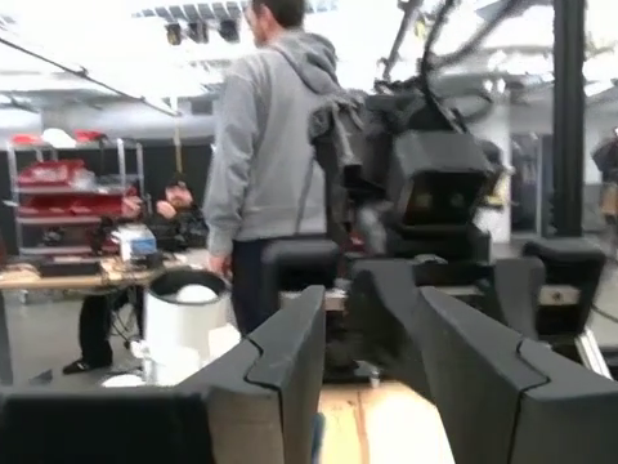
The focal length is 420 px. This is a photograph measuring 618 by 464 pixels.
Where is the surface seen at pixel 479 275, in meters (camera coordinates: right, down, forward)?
(0.090, 0.023, 0.214)

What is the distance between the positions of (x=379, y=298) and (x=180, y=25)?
4233 mm

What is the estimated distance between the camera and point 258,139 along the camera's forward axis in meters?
1.114

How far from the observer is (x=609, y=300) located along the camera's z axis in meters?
3.433

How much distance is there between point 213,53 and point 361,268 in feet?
14.920

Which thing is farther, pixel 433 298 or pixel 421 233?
pixel 421 233

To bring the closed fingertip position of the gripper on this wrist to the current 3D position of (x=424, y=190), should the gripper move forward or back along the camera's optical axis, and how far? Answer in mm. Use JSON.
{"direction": "forward", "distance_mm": 111}

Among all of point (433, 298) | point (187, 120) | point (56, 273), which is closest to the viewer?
point (433, 298)

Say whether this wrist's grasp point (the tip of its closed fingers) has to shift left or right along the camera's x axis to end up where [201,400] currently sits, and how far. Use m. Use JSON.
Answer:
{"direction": "left", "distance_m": 0.027}

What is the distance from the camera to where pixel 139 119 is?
16.090 ft

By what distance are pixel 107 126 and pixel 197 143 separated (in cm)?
101.2

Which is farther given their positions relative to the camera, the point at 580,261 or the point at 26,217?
the point at 26,217

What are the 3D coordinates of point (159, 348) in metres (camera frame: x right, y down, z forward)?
(-0.184, 0.143, 0.522)

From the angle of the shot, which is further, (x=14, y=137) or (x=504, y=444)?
(x=14, y=137)

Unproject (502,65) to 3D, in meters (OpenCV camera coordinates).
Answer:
(2.080, -1.790, 4.333)

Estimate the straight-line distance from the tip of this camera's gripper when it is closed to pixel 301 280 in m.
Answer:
0.118

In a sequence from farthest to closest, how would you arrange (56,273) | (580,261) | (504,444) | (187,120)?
1. (187,120)
2. (56,273)
3. (580,261)
4. (504,444)

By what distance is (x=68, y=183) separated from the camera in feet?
14.680

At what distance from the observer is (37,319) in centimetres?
384.0

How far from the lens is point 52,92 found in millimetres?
4789

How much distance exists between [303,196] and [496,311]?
3.211 feet

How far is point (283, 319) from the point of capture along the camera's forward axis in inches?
3.36

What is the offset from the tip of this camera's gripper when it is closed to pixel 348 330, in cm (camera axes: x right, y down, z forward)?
(0.4, 3.2, 11.2)

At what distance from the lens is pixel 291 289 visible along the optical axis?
0.733ft

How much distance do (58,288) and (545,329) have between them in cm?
219.4

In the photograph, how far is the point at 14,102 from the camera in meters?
4.695

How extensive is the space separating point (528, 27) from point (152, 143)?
4.112 m
